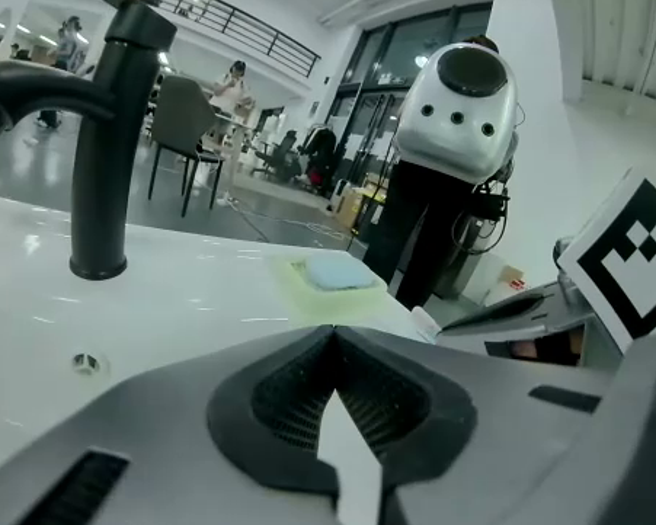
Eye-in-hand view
Operator: Range to the spot at pixel <309, 64>?
Robot: 4.56 metres
Operator: From this vantage point, how far off is the spot at pixel <524, 188>?
Robot: 1.73 metres
Operator: Which one's nearer, the spot at pixel <152, 147> or the spot at pixel <325, 127>?
Robot: the spot at pixel <152, 147>
Operator: I want to know how far the spot at pixel <211, 50> is from the camera.
Robot: 3.15 metres
Operator: Looking at this photo, what's the depth of the spot at pixel <409, 71>?
Robot: 3.00 metres
Operator: Please report the distance between the lens and the spot at pixel <201, 218>.
Robot: 1.37 metres
